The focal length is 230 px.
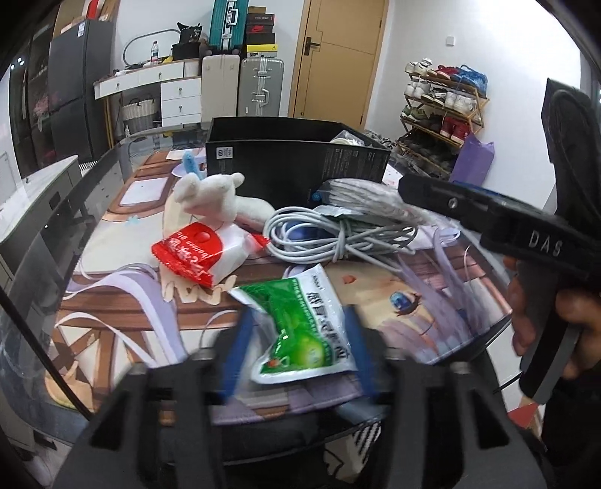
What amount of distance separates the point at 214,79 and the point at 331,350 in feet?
6.438

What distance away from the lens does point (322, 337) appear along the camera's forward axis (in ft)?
0.358

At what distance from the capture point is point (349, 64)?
72.10 inches

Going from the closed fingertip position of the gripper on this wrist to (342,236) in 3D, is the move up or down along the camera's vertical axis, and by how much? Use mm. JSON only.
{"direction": "up", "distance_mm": 45}

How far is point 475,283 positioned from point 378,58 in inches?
109.81

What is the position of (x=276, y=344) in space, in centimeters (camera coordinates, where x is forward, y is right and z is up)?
(10.6, -1.1, -4.6)

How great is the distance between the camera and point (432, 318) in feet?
0.493

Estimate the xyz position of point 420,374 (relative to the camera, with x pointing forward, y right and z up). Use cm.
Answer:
(6.2, 4.1, -4.2)

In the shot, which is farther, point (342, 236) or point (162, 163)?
point (162, 163)

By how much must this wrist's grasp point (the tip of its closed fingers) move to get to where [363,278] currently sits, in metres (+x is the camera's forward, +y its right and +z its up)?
(0.043, 0.050, 0.013)

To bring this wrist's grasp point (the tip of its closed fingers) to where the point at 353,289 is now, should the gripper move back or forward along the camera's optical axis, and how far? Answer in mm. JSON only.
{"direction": "forward", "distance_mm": 34}

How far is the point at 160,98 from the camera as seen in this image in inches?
52.13

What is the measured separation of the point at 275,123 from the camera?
0.853 feet

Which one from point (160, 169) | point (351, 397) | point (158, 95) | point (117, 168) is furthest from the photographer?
point (158, 95)

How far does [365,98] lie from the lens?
7.107 feet

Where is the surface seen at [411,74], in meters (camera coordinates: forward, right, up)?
(1.279, 0.894, 1.402)

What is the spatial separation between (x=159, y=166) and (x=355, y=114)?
2622 millimetres

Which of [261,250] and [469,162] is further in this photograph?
[469,162]

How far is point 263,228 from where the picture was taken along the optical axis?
175mm

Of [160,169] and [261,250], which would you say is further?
[160,169]

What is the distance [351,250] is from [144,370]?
14.5cm

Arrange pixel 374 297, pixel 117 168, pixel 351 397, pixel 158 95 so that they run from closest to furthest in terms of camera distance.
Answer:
1. pixel 351 397
2. pixel 374 297
3. pixel 117 168
4. pixel 158 95

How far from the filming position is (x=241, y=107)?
156.4cm

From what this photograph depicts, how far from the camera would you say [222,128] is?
24.3 cm

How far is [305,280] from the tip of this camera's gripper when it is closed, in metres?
0.018

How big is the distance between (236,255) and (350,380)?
0.346ft

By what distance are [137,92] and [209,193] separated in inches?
93.35
